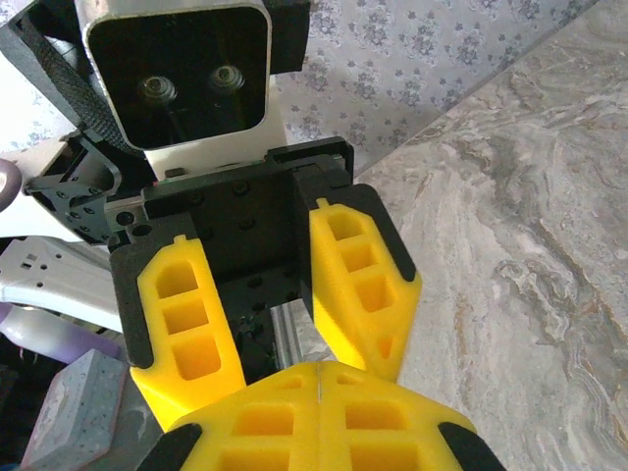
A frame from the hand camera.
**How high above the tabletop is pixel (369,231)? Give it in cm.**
around 30.6 centimetres

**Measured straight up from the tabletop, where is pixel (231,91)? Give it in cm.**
around 36.1 centimetres

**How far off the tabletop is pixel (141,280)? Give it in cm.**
around 34.7 centimetres

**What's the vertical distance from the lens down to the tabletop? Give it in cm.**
around 39.1 centimetres

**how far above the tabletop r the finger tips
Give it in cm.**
around 31.5 centimetres

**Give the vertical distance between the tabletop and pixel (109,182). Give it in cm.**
around 34.5 centimetres

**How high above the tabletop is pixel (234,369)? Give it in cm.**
around 32.5 centimetres

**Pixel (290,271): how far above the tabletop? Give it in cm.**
around 29.0 centimetres

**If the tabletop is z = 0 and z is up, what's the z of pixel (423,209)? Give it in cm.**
around 0.0 centimetres

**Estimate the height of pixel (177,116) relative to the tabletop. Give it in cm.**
around 36.5 centimetres

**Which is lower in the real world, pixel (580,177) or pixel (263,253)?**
pixel (580,177)

